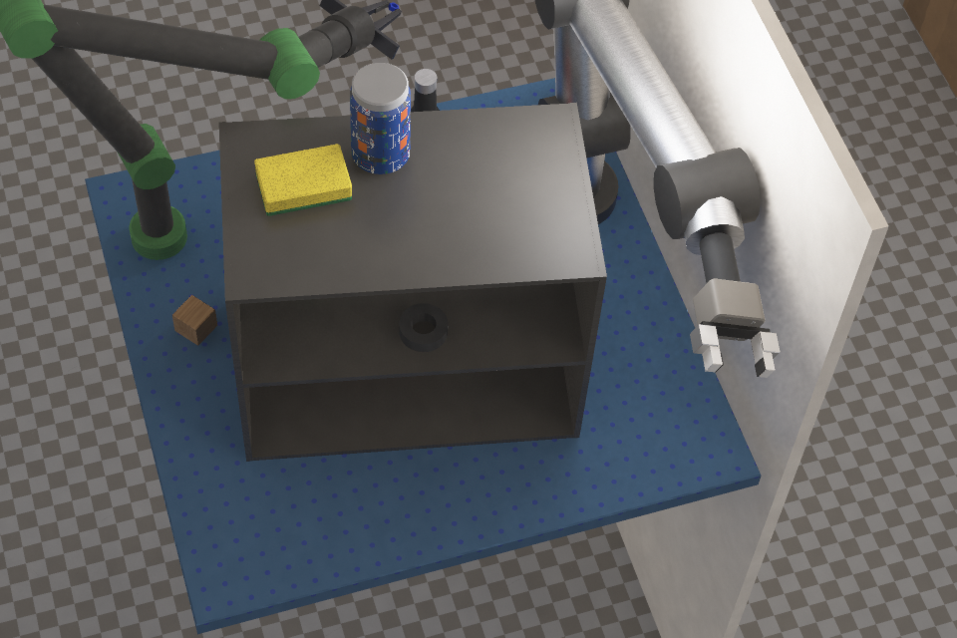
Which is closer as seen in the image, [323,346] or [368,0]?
[323,346]

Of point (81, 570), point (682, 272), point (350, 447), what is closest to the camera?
point (350, 447)

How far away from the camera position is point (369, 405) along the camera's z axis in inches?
99.59

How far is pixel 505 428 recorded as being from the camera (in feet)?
8.262

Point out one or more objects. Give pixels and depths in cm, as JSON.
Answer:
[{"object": "sponge", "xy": [303, 179], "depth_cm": 223.0}, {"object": "jar", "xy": [380, 118], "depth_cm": 218.0}]

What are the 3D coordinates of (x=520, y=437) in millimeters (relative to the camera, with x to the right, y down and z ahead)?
(57, 160, 2511)

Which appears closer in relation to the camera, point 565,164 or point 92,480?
point 565,164

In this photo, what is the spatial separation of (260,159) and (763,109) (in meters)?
0.615

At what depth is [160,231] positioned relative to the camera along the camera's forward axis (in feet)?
8.624

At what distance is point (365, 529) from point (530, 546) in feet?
3.335

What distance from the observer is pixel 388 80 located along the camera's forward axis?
2.185m

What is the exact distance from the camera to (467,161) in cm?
229.2

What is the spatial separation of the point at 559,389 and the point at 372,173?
46.1 cm

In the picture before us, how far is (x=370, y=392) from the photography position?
2.541 metres

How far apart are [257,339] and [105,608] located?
113.7cm

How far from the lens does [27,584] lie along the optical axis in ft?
10.920

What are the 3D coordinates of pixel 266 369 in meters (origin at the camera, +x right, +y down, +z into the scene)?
(-0.267, 0.063, 2.335)

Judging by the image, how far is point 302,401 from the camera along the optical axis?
8.297ft
